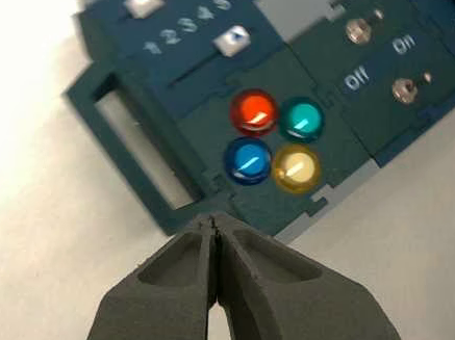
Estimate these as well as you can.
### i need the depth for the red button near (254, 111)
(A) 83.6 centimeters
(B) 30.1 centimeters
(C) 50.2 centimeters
B

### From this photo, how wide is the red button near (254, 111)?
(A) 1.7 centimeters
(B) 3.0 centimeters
B

